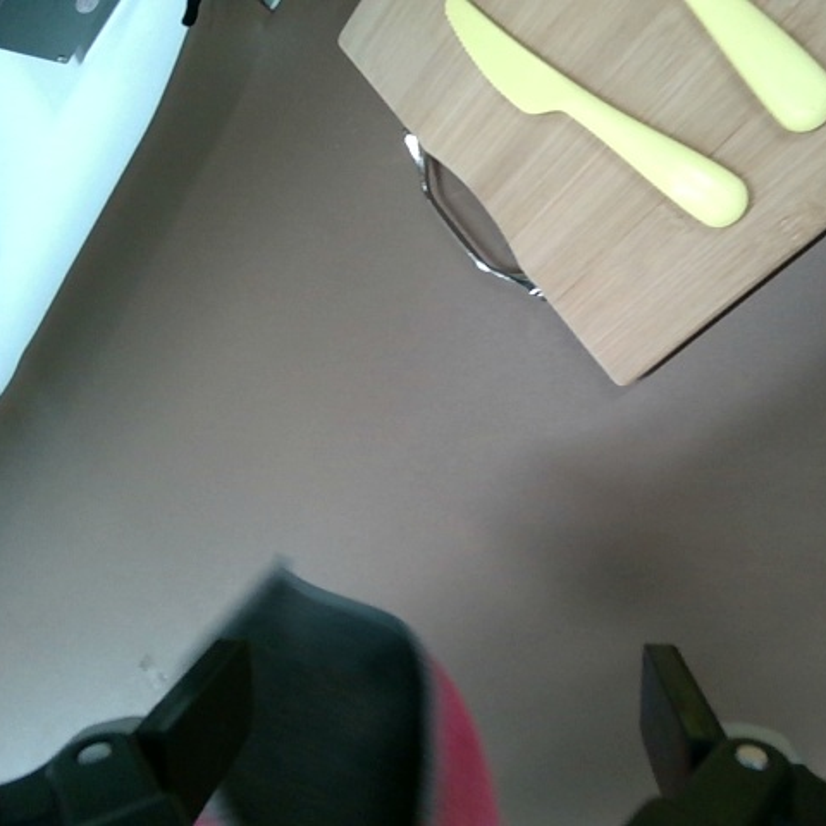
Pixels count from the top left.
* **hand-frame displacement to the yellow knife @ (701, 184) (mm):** right: 98, then up: 142, then forward: 131
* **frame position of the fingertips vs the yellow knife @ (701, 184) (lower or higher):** lower
